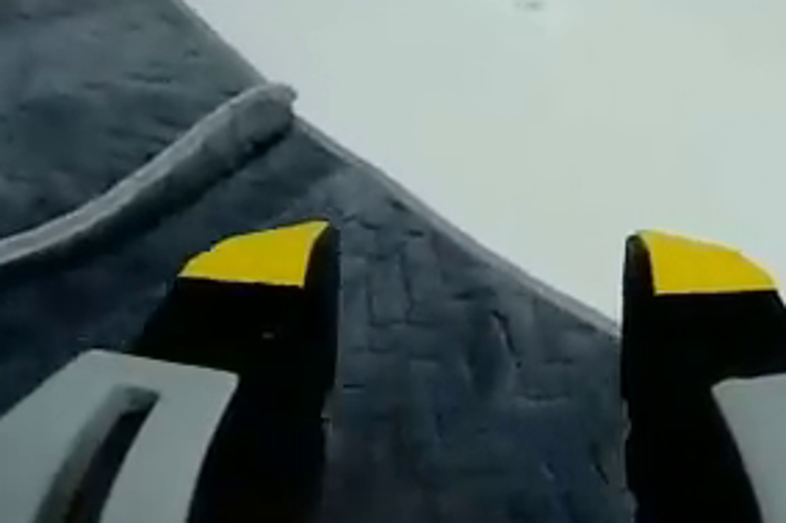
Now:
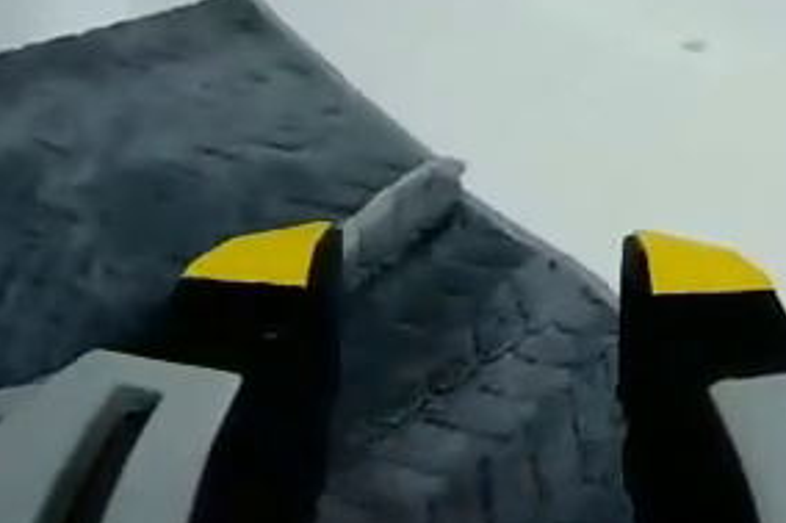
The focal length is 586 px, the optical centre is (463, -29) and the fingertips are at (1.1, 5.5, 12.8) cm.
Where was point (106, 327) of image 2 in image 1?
[8, 220]
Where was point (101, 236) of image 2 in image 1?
[5, 152]
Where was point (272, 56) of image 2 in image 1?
[150, 10]
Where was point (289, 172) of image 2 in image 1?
[156, 100]
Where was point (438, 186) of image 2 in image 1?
[270, 108]
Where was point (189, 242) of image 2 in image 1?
[75, 156]
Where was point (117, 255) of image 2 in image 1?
[18, 166]
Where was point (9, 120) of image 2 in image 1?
out of view
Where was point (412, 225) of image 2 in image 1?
[246, 138]
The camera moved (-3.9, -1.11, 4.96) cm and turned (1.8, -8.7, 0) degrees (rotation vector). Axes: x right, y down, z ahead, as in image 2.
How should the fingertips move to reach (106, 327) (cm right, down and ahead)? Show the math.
In image 1: (8, 220)
Lens distortion: too large to triangulate
Depth by eye ≈ 13.6 cm
Right of the camera ≈ -11.4 cm
Down from the camera ≈ 11.5 cm
Offset = (right, down, depth) - fingertips = (-11.4, 11.5, 13.6) - (1.1, 5.5, 12.8) = (-12.5, 6.0, 0.8) cm
Between the fingers? no
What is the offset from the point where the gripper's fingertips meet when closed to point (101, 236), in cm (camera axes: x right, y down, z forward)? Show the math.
In image 1: (5, 152)
Lens distortion: too large to triangulate
Depth by eye ≈ 17.0 cm
Right of the camera ≈ -13.4 cm
Down from the camera ≈ 9.8 cm
Offset = (right, down, depth) - fingertips = (-13.4, 9.8, 17.0) - (1.1, 5.5, 12.8) = (-14.5, 4.3, 4.2) cm
Between the fingers? no
